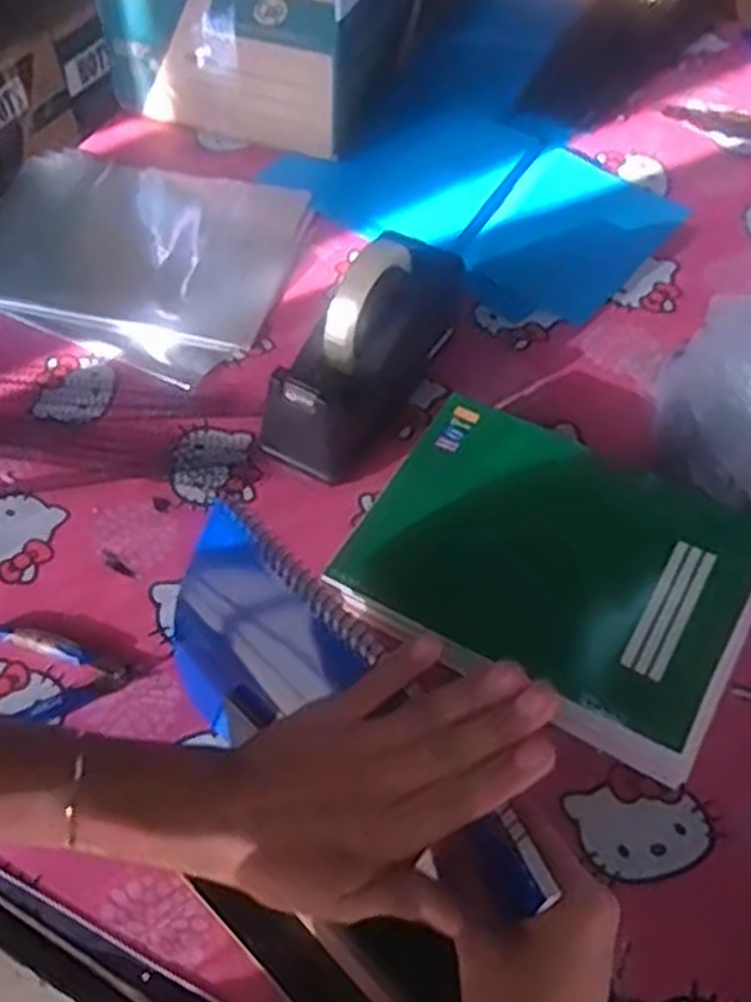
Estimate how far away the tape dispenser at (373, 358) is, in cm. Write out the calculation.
Edge pixels: (437, 247), (286, 466)
Real size ≈ 20.9 cm
Size in pixels = √((437 - 286)² + (466 - 247)²) = 266 px
Focal length ≈ 920 px
Depth = focal length · real size / size in pixels = 920 · 20.9 / 266 = 72.3 cm
